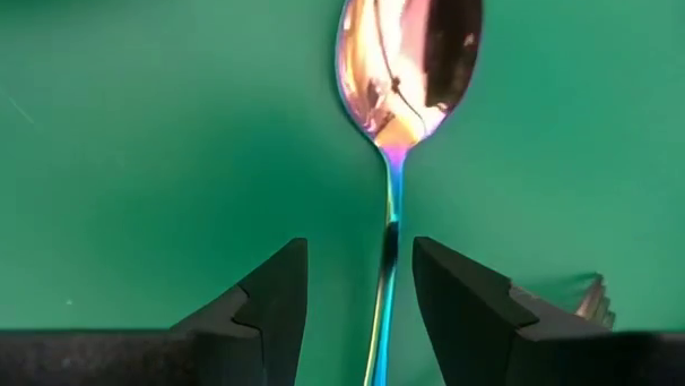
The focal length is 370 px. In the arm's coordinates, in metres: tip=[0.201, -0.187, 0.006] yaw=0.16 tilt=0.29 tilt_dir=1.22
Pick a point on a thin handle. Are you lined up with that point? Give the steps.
Thin handle: pixel (389, 239)
Spot straight below the gripper: (350, 234)
Error right in the picture ≈ 0.014 m
Error up in the picture ≈ -0.002 m
Picture right, in the arm's axes = (cos(yaw), sin(yaw)) = (cos(0.16), sin(0.16)) = (0.987, 0.159)
Picture up, in the arm's axes = (-sin(yaw), cos(yaw)) = (-0.159, 0.987)
Move = error right * picture right + error up * picture up = 0.014 * (0.987, 0.159) + (-0.002) * (-0.159, 0.987) = (0.014, 0.000) m
Goal = tip + move = (0.201, -0.187) + (0.014, 0.000) = (0.215, -0.187) m
Length of the move = sqrt(0.014^2 + 0.000^2) = 0.014 m
Lined up (within 0.02 m)? 0.014 < 0.02, so yes
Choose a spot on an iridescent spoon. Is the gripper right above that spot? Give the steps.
Iridescent spoon: pixel (407, 58)
Spot straight below the gripper: (350, 234)
Error right in the picture ≈ 0.015 m
Error up in the picture ≈ 0.056 m
Picture right, in the arm's axes = (cos(yaw), sin(yaw)) = (cos(0.16), sin(0.16)) = (0.987, 0.159)
Picture up, in the arm's axes = (-sin(yaw), cos(yaw)) = (-0.159, 0.987)
Move = error right * picture right + error up * picture up = 0.015 * (0.987, 0.159) + 0.056 * (-0.159, 0.987) = (0.006, 0.058) m
Goal = tip + move = (0.201, -0.187) + (0.006, 0.058) = (0.207, -0.129) m
Length of the move = sqrt(0.006^2 + 0.058^2) = 0.058 m
Lined up (within 0.02 m)? 0.058 >= 0.02, so no
